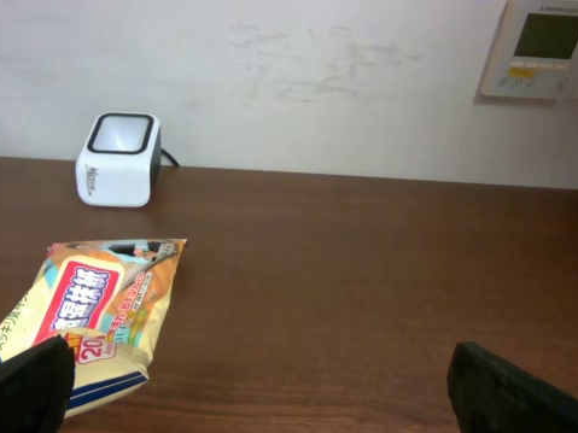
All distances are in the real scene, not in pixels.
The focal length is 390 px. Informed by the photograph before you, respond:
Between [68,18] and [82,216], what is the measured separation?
0.902 feet

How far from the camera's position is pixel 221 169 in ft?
2.019

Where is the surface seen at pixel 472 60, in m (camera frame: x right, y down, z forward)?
(0.256, -0.219, 0.566)

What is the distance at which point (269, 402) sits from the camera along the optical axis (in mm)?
271

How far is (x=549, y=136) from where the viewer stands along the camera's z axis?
0.632 meters

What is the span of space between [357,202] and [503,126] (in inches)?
10.47

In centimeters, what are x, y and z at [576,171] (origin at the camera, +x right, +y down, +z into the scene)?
(46.4, -7.2, 66.6)

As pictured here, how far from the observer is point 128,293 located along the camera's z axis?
30.3cm

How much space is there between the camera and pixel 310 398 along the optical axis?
0.277 metres

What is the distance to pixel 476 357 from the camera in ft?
0.287

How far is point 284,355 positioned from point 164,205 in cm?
27.4

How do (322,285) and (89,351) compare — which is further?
(322,285)

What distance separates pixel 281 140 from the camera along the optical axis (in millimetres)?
607

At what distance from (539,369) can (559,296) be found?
0.125 meters

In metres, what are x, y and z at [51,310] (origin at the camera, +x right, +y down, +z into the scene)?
(-0.177, 0.070, 0.277)

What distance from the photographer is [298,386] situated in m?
0.284

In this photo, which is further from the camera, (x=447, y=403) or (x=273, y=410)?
(x=447, y=403)

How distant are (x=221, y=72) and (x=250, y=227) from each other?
23.7 cm

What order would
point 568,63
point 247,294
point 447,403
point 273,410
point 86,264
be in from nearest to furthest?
point 273,410 → point 447,403 → point 86,264 → point 247,294 → point 568,63

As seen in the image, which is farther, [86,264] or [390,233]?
[390,233]

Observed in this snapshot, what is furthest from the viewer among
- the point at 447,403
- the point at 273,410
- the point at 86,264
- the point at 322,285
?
the point at 322,285

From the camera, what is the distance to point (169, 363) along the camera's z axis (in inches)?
11.33

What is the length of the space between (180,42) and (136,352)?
0.427 metres
